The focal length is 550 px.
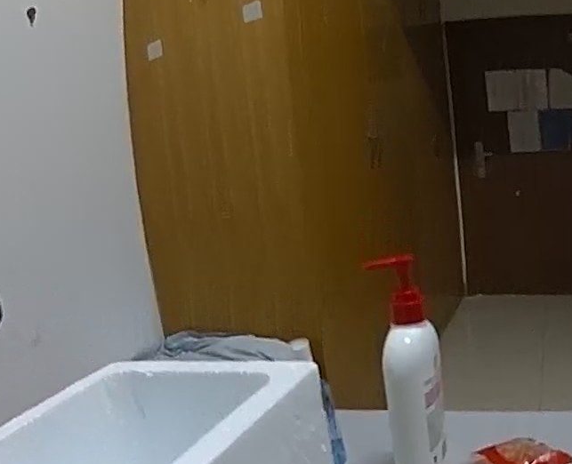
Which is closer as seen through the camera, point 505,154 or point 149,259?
point 149,259

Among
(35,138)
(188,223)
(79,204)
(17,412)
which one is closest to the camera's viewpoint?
(17,412)

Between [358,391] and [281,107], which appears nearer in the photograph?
[281,107]

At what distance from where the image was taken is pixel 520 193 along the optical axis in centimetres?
359.7

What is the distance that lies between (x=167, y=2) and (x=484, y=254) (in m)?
2.94

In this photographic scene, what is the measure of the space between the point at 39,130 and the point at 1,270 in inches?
15.89

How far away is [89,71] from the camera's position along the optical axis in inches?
63.24

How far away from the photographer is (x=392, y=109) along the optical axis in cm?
241.8

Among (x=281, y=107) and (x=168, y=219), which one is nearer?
(x=281, y=107)

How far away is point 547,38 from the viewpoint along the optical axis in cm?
336.9

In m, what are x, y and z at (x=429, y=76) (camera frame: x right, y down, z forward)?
(0.825, -0.993, 3.210)

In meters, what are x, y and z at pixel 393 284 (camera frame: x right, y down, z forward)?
(0.456, 0.219, 2.278)

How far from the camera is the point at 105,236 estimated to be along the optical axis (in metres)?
1.65

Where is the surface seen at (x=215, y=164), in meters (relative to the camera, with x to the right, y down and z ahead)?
(-0.216, -0.208, 1.649)

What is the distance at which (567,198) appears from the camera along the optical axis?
3448 mm

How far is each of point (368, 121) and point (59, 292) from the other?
129.2cm

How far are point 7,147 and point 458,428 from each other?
132.4cm

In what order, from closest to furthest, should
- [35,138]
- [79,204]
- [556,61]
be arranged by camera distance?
[35,138]
[79,204]
[556,61]

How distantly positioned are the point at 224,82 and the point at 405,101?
4.255 ft

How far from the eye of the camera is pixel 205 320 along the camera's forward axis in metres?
1.76

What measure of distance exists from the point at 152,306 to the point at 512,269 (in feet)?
9.17

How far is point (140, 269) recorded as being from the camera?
1774 millimetres

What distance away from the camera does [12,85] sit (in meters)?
1.34
